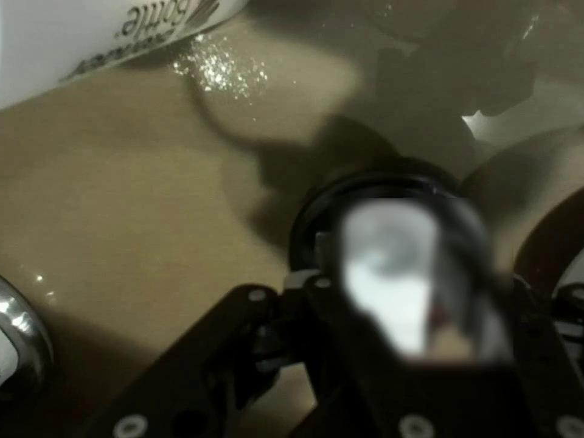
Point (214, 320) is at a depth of 0.109 m.
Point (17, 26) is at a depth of 0.093 m.
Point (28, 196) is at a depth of 0.352 m.
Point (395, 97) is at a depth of 0.236 m.
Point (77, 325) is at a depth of 0.418 m.
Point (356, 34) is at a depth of 0.226 m.
